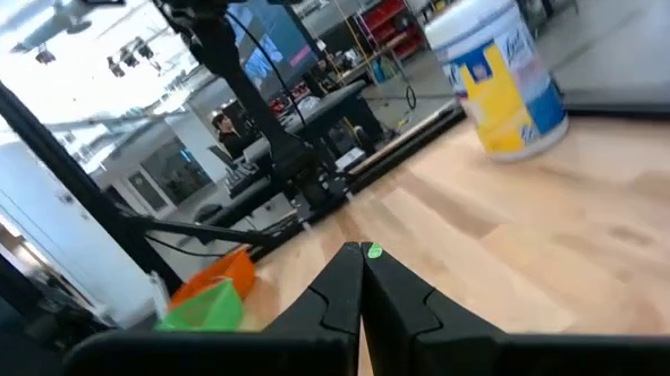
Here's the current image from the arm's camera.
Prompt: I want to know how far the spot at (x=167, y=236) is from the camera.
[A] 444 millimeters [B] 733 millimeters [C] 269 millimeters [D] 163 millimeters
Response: B

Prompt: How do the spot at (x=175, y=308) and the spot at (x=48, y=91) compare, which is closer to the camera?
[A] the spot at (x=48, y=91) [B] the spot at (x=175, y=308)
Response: B

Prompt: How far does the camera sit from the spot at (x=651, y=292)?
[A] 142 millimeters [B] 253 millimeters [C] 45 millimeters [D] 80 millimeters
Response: B

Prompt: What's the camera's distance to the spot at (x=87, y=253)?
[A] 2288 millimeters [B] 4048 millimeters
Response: B

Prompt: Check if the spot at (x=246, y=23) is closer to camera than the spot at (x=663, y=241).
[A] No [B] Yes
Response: A

